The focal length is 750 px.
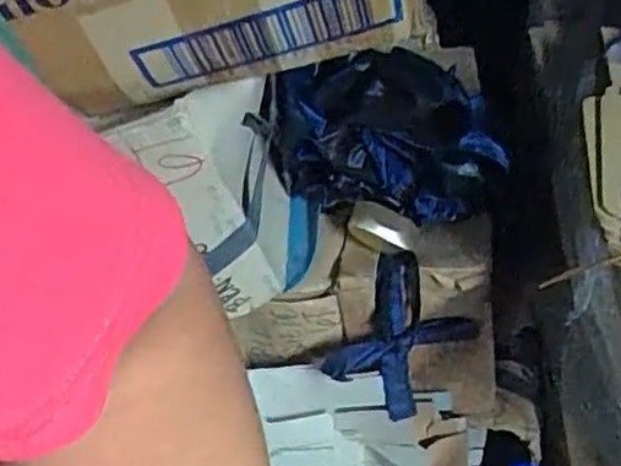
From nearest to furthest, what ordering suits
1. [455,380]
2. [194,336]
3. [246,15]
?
1. [194,336]
2. [246,15]
3. [455,380]

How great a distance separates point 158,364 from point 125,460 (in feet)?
0.107

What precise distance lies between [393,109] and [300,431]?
0.246 metres

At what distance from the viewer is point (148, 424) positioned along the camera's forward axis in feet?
0.763

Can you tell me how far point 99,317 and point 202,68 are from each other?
0.900 ft

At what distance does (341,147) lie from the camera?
0.537 m

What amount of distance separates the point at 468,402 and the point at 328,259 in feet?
0.549

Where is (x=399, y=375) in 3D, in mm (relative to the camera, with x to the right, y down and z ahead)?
(67, 106, 553)

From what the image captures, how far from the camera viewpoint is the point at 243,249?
1.631ft

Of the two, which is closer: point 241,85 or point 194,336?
point 194,336

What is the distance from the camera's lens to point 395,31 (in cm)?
45.4

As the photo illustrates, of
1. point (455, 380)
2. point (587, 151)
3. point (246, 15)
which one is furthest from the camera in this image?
point (455, 380)

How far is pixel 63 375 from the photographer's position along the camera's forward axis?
203 mm

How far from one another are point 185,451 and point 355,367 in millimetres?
324

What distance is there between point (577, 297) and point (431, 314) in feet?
0.458

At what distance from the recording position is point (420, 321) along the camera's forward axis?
53.3cm

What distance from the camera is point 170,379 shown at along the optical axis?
0.801ft

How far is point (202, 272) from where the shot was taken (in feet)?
0.908

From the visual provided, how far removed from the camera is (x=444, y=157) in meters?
0.525

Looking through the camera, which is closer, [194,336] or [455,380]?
[194,336]

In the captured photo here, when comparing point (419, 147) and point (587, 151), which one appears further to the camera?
point (419, 147)

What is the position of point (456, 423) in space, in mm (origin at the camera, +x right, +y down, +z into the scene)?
(116, 151, 588)

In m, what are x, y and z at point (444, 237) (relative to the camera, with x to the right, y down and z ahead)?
(0.100, 0.003, 0.557)
